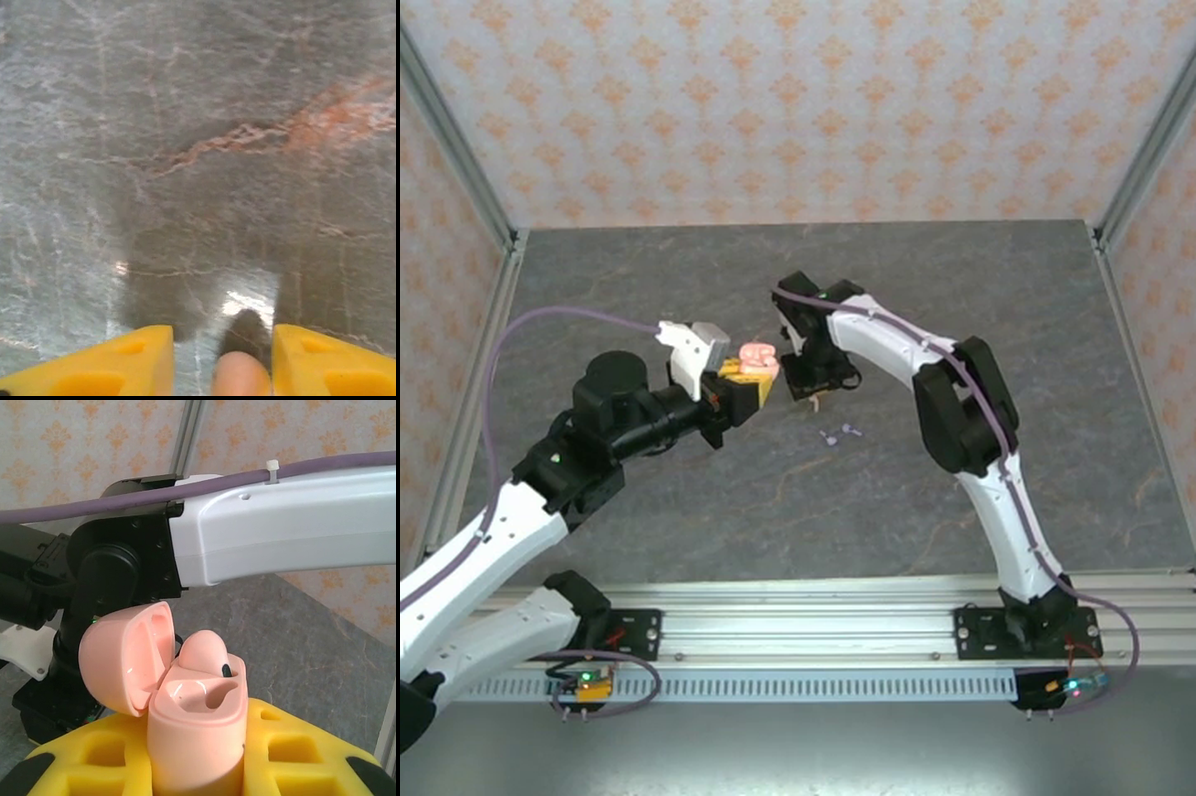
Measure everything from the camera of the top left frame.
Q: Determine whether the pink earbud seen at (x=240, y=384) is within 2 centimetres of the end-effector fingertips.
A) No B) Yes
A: B
